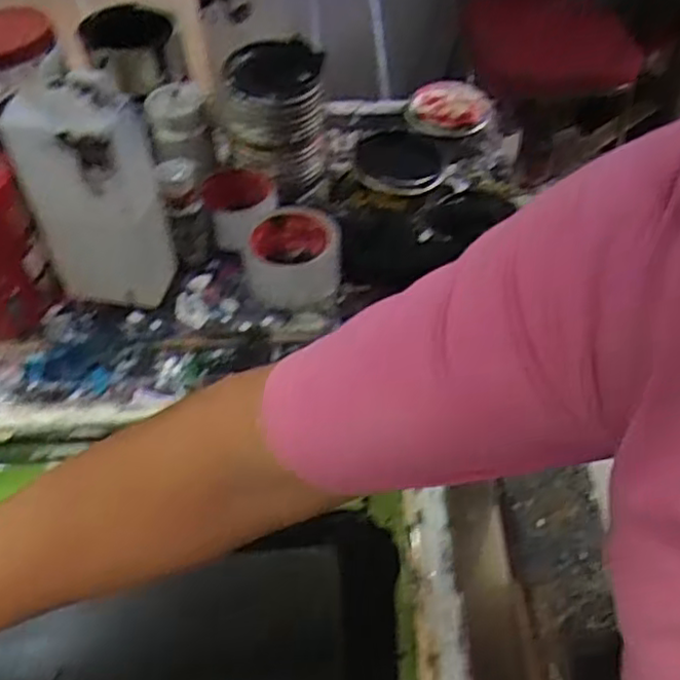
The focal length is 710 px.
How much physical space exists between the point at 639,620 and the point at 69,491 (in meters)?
0.294

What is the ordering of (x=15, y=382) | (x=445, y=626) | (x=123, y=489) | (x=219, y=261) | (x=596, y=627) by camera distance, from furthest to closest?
(x=219, y=261), (x=15, y=382), (x=596, y=627), (x=445, y=626), (x=123, y=489)

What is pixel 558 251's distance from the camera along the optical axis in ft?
0.857

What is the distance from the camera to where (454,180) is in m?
0.841

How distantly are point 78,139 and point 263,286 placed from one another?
214 millimetres

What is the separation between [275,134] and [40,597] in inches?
20.00

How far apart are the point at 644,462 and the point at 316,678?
12.32 inches

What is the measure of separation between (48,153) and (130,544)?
0.337m

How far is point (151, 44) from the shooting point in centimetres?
75.9

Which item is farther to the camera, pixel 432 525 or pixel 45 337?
pixel 45 337

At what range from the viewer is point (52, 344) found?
66.7 cm

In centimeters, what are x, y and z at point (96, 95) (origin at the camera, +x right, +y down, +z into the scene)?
(-19.0, -19.1, 55.5)

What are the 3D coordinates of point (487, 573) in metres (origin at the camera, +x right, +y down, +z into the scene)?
(0.144, 0.228, 0.696)

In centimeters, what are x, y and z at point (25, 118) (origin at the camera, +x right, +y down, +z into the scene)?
(-24.7, -17.3, 55.8)

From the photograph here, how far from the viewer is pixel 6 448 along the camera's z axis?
57.1cm

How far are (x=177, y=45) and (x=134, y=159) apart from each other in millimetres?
249

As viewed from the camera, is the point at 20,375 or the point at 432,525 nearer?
the point at 432,525

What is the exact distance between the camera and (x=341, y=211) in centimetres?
76.9

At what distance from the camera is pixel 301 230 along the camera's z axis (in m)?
0.720

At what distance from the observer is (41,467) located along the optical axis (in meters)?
0.579

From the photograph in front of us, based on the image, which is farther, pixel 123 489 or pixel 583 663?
pixel 583 663

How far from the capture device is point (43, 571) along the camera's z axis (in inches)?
14.82

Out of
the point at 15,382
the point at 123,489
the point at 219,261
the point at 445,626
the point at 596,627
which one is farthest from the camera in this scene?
the point at 219,261
